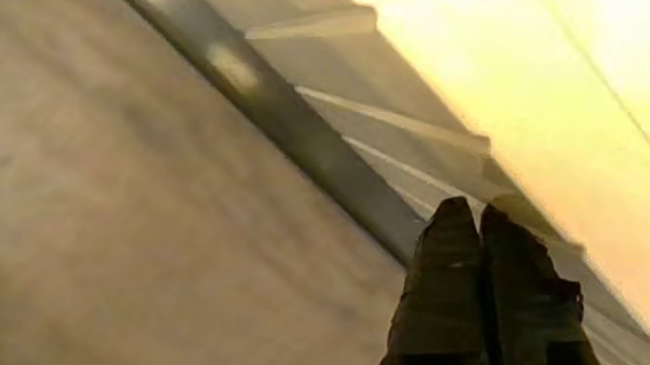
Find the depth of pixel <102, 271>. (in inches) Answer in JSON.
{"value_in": 19.6}
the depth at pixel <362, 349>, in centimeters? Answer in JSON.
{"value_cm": 54.3}
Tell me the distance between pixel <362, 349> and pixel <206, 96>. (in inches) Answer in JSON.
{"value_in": 8.3}
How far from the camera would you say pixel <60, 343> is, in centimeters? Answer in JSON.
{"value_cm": 49.8}
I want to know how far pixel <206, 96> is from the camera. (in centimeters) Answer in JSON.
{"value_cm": 49.5}
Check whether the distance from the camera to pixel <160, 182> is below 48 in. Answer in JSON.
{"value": true}
